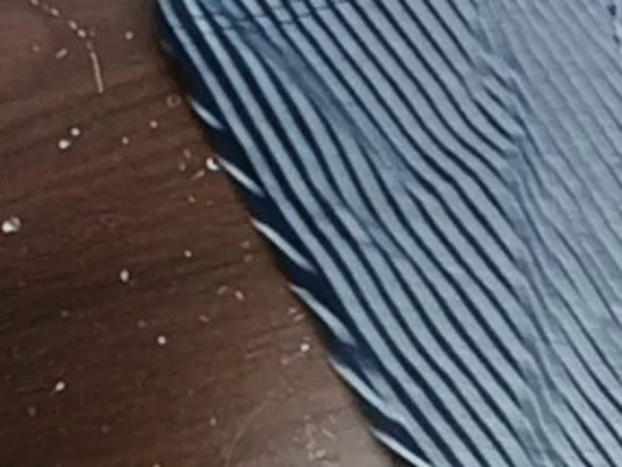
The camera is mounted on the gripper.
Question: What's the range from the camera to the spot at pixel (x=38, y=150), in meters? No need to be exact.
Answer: 0.19 meters

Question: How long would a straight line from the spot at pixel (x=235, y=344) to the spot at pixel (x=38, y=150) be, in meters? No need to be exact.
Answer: 0.08 meters

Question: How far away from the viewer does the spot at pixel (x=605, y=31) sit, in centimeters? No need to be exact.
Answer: 25 centimeters

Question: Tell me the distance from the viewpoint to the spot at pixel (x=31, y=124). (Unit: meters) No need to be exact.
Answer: 0.20 meters

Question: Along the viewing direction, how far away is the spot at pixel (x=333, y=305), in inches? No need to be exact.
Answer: 8 inches

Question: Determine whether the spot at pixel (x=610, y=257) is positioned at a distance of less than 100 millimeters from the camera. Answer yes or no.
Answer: no

